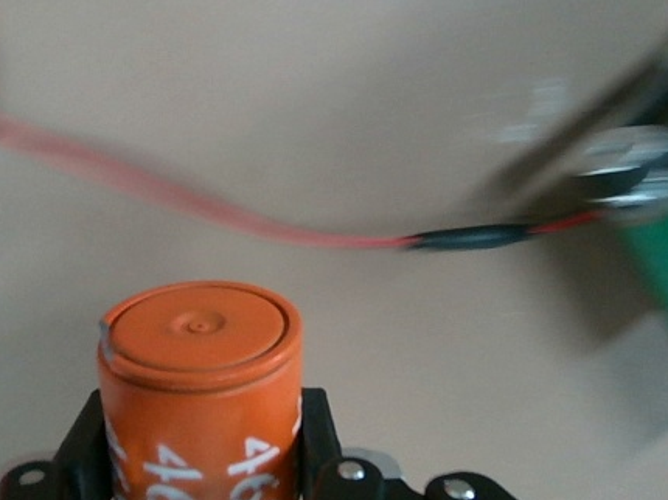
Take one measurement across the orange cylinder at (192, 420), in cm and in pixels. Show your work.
True size: about 4.0 cm
Edges: (106, 420), (299, 420)
Size in pixels = 299 - 106 = 193 px
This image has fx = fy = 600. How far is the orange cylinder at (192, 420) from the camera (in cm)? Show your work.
Distance from the camera = focal length * true size / size in pixels = 600 * 4.0 / 193 = 12.4 cm
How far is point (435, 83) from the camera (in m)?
0.263
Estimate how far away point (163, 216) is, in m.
0.259
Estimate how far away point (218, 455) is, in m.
0.116
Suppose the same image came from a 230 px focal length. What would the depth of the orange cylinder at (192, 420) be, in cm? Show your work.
Distance from the camera = focal length * true size / size in pixels = 230 * 4.0 / 193 = 4.8 cm
